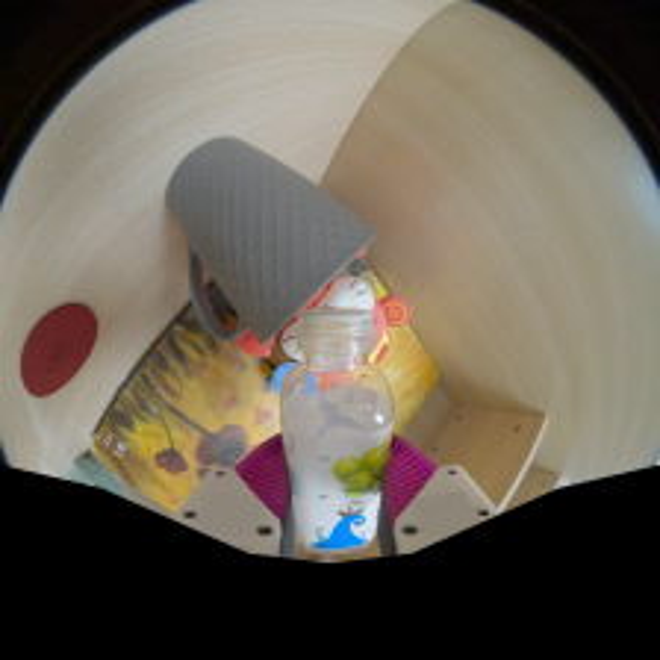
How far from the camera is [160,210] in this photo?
0.392 ft

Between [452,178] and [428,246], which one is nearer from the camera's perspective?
[452,178]

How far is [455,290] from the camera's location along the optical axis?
0.295m

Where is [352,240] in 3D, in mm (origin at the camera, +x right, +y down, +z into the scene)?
(9, -37, 103)

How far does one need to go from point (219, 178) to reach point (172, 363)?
0.245 m

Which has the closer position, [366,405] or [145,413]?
[366,405]

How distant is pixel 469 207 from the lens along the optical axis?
0.196 metres

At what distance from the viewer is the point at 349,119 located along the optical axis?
19.6 centimetres

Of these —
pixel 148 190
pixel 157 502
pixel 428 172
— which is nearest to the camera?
pixel 148 190

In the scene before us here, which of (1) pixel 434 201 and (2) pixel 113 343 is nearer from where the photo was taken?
(2) pixel 113 343

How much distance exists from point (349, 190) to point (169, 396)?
34.3 centimetres

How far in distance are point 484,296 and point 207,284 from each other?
1.103 ft

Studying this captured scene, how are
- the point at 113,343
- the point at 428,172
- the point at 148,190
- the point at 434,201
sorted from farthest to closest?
the point at 434,201 → the point at 428,172 → the point at 113,343 → the point at 148,190

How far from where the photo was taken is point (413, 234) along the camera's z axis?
27.8 cm

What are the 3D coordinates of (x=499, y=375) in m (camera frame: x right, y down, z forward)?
(0.264, 0.073, 0.336)

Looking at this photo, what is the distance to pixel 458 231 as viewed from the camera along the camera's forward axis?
0.750 feet

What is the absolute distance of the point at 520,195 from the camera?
0.145 m

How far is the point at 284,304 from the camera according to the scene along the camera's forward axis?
103mm

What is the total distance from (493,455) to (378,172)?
457 mm

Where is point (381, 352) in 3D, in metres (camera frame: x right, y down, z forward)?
(0.060, 0.027, 0.299)

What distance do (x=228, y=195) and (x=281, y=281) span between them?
0.051 meters

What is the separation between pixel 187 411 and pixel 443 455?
0.460 meters

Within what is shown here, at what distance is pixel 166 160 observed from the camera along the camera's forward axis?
0.089 metres
